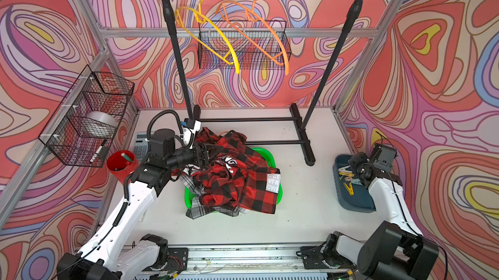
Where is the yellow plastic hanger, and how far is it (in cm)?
(193, 23), 90.9 cm
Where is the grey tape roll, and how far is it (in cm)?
(103, 124), 71.4 cm
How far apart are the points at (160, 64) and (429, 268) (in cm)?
112.3
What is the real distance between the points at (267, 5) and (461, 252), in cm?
103.2
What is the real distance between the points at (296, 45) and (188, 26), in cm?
50.0
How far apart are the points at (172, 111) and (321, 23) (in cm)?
76.7
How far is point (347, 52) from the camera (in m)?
1.00
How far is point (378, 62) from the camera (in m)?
0.95
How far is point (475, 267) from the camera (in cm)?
57.4
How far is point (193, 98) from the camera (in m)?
1.22
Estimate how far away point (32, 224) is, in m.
0.61
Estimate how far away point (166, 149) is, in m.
0.57
